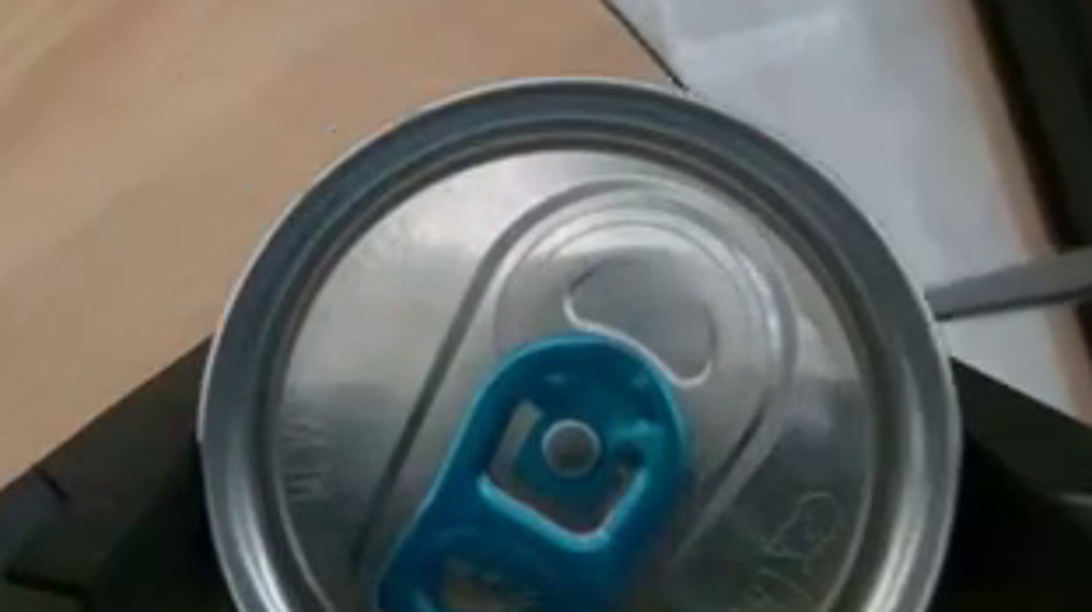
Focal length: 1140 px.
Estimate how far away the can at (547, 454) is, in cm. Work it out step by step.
Physical size ≈ 5.2 cm
Opposite edges: (204, 454), (957, 454)
Size in pixels = 957 - 204 = 753 px
Depth = focal length × physical size / size in pixels = 1140 × 5.2 / 753 = 7.9 cm
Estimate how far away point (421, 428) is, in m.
0.079
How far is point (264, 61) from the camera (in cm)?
23.2
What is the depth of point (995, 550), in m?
0.074
